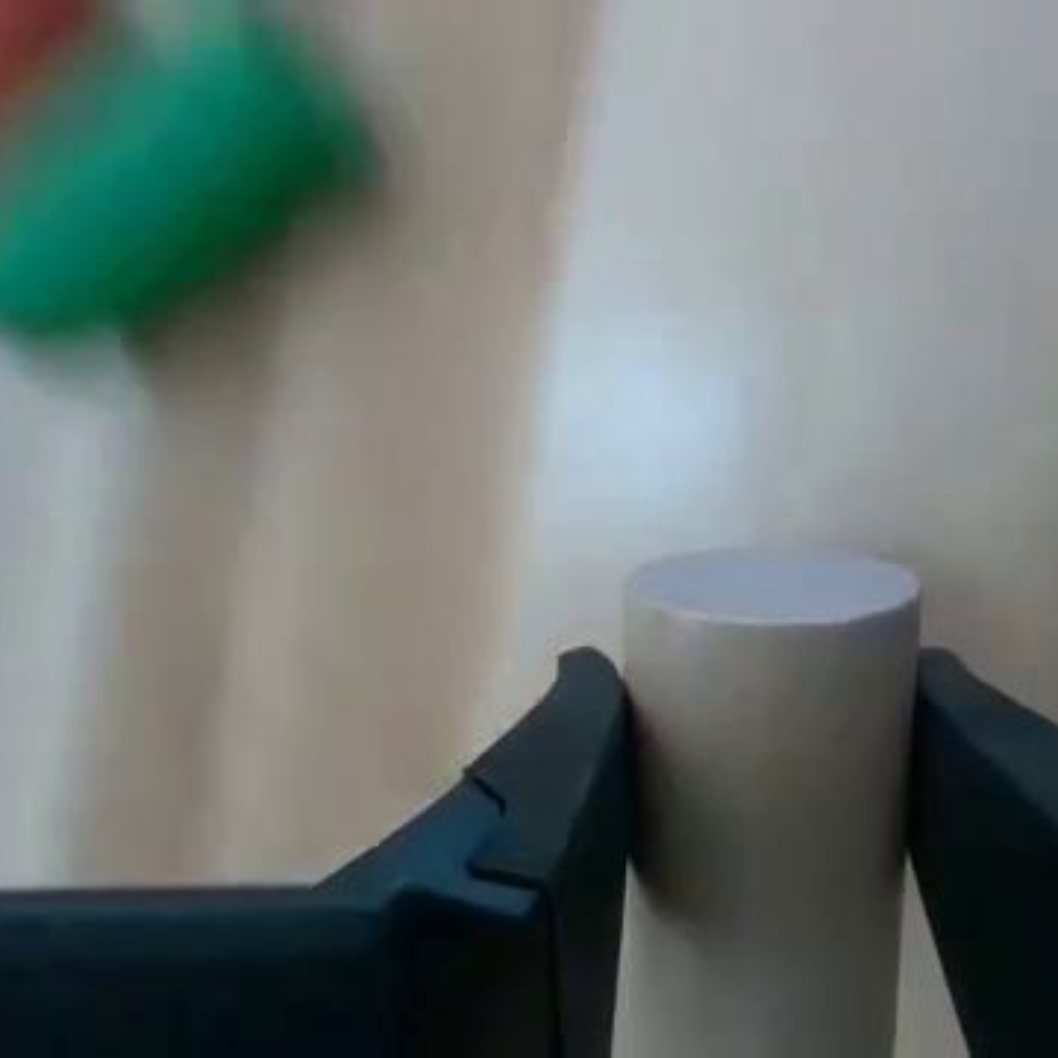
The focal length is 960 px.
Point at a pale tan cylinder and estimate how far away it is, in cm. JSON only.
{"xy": [768, 656], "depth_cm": 8.2}
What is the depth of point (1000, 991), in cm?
7.6
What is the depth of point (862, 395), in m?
0.14
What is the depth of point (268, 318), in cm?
15.7
